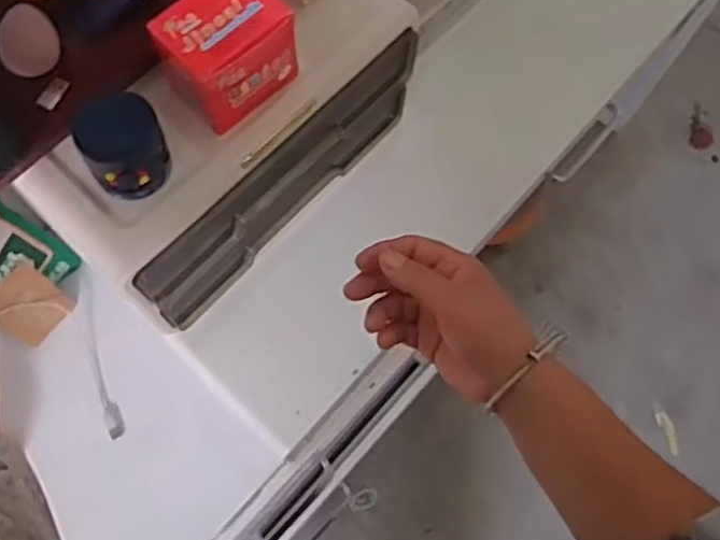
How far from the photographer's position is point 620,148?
1.494 meters

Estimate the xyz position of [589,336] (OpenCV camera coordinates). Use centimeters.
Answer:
(44.1, 12.2, 148.9)

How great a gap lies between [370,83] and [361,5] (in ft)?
0.226

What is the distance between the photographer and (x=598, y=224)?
4.814 feet

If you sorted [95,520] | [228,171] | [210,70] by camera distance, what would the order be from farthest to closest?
[95,520] → [228,171] → [210,70]

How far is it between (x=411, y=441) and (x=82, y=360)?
670 mm

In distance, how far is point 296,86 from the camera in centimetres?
58.7

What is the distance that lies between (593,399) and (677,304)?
3.548 feet

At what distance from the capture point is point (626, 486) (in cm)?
46.2

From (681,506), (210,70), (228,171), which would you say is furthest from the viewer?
(228,171)

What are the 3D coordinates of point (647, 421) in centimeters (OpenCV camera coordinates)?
(52.0, 26.8, 141.9)

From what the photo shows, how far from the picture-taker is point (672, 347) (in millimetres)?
1418

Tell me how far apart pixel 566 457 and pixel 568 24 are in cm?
74.0

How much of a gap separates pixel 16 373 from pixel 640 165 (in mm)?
1189

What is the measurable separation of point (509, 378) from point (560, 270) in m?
1.084

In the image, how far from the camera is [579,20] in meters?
1.026

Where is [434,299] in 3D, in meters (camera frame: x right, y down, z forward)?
(0.046, 0.017, 0.475)

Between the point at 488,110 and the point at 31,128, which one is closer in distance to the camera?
the point at 31,128

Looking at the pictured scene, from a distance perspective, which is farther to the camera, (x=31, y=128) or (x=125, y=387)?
(x=125, y=387)

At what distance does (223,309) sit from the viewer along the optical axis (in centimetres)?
74.0

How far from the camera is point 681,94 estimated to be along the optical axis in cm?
156.2

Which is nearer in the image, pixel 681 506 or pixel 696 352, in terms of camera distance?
pixel 681 506

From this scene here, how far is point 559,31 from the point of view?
1044 mm
